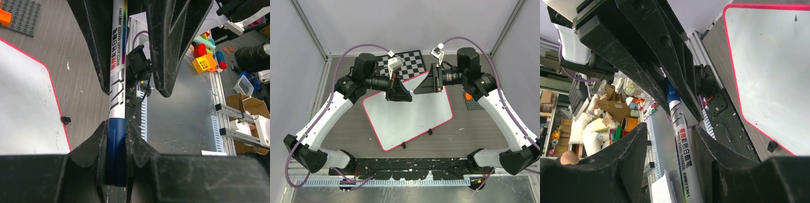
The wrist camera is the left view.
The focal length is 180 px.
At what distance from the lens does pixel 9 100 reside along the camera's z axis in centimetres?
28.3

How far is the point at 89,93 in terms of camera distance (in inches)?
21.04

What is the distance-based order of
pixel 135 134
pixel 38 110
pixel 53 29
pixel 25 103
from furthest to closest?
pixel 53 29
pixel 38 110
pixel 25 103
pixel 135 134

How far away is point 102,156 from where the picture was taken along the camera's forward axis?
0.09 meters

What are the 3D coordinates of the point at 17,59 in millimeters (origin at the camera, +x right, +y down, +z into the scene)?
(-235, -84, 342)

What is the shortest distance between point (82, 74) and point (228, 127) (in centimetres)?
68.4

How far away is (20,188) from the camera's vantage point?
29 mm

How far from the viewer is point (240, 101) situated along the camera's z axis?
188.3 cm

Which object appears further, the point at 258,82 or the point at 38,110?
the point at 258,82

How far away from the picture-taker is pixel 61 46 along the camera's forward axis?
53.9 centimetres

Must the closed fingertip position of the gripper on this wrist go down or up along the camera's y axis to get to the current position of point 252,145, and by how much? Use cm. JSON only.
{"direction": "down", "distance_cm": 18.2}

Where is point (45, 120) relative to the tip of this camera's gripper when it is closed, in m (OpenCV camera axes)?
(-0.171, 0.021, 0.217)

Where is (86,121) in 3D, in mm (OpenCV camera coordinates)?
(-136, 55, 496)

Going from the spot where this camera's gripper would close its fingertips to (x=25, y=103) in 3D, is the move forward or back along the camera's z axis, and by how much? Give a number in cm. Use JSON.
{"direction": "forward", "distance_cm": 17.0}

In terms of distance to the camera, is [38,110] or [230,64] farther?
[230,64]

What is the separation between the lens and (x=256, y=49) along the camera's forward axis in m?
3.04

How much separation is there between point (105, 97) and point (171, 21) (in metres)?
0.47

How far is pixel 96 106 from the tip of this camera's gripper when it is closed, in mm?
394

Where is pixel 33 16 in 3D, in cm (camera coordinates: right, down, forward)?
(-30.1, -25.0, 51.1)

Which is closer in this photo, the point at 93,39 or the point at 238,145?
the point at 93,39

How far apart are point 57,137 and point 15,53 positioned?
0.631 feet

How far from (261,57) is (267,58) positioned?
82 millimetres

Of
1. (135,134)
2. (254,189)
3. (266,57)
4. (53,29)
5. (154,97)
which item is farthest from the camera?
(266,57)

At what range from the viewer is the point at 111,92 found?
117mm

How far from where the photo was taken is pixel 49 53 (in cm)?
50.8

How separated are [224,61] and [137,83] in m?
0.60

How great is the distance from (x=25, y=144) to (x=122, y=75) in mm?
252
